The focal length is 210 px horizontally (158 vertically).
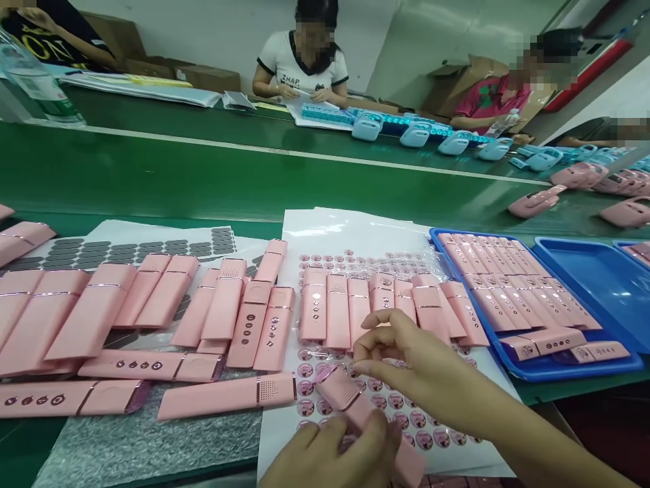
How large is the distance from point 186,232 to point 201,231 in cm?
2.2

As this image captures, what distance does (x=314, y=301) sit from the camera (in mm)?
262

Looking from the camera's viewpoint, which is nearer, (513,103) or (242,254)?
(242,254)

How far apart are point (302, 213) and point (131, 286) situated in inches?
12.14

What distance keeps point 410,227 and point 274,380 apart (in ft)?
1.38

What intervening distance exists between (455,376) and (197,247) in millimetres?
364

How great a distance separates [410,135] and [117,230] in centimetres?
107.5

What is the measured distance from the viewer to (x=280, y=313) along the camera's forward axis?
0.25m

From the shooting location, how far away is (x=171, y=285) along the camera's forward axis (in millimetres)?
257

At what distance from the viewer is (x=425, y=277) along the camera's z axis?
0.34m

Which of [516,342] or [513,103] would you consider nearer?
[516,342]

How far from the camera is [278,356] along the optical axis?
0.22 meters

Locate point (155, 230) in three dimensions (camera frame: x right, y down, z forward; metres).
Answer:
(-0.277, -0.028, 0.334)

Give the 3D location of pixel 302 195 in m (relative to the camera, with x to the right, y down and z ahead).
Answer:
(-0.156, -0.429, 1.426)

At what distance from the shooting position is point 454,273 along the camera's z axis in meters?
0.37

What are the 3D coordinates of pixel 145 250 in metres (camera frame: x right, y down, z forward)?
(-0.272, 0.013, 0.307)

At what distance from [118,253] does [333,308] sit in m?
0.33

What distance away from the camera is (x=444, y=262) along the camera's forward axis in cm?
39.4

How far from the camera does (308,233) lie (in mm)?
393

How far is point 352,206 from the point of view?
1.83 metres
